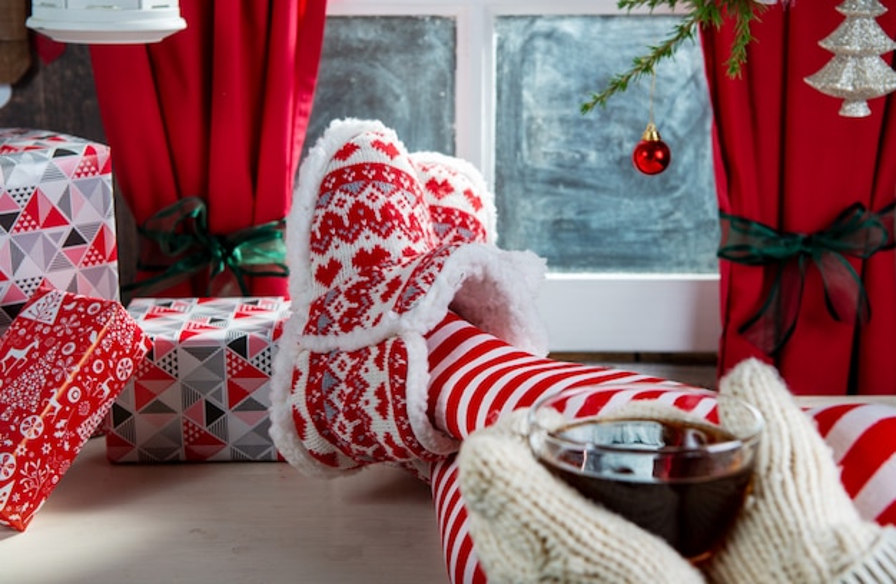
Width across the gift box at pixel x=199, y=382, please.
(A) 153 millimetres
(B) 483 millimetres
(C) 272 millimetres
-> (A)
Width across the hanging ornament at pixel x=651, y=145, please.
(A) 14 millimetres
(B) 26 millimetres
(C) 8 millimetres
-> (B)
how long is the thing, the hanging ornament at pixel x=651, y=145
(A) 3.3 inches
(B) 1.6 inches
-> (A)
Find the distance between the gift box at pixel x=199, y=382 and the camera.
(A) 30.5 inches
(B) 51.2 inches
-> (B)
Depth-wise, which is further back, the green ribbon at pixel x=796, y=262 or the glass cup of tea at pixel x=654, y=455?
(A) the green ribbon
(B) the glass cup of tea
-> (A)
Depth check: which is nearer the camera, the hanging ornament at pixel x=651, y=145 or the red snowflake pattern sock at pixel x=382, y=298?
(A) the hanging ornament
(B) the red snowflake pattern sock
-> (B)
